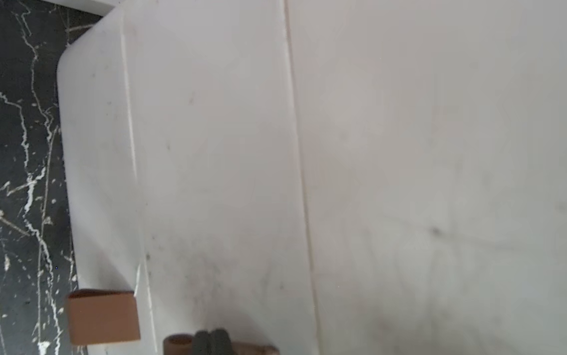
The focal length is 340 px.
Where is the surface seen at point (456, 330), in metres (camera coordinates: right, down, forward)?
(0.030, 0.026, 0.070)

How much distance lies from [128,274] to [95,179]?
1.83 inches

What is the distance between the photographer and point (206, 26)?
0.096 metres

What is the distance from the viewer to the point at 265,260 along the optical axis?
0.307 ft

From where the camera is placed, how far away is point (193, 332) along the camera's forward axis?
11.7cm

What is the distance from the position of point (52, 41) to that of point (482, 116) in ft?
0.665

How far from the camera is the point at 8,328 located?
146 mm

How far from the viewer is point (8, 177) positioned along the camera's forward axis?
0.146m

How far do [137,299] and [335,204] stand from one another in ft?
0.341

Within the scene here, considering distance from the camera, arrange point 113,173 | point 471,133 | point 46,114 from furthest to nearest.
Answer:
1. point 46,114
2. point 113,173
3. point 471,133

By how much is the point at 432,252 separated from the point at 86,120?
0.153 m

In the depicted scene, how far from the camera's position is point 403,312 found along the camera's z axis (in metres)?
0.075

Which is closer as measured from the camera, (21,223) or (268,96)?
(268,96)

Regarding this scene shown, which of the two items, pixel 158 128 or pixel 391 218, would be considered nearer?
pixel 391 218

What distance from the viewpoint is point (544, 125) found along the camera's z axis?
5.9cm

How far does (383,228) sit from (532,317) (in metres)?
0.024

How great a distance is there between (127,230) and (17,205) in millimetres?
70

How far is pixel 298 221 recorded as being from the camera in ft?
0.282

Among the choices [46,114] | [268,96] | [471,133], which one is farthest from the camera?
[46,114]

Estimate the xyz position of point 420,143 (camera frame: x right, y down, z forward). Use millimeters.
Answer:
(24, -6, 69)

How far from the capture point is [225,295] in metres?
0.105

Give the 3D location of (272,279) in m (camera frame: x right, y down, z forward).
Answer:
(-0.004, 0.026, 0.093)
